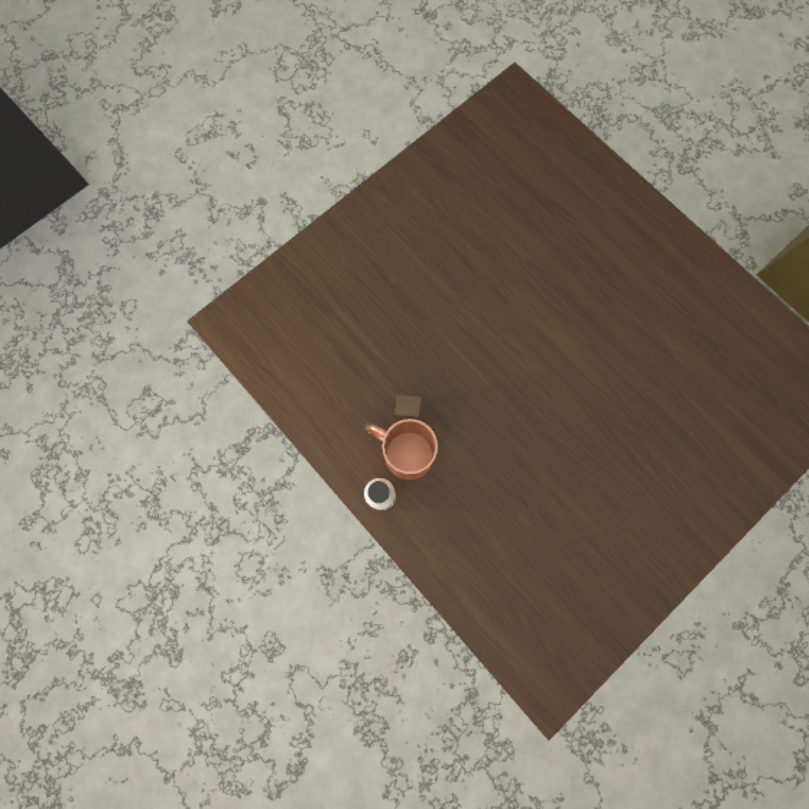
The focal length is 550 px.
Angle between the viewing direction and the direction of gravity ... 12 deg
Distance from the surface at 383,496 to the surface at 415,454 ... 13.1 centimeters
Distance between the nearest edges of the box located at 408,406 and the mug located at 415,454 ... 0.8 centimeters
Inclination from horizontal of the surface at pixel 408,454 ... 0 deg
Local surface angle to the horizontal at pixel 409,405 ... 0 deg
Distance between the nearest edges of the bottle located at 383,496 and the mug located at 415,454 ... 1.6 centimeters
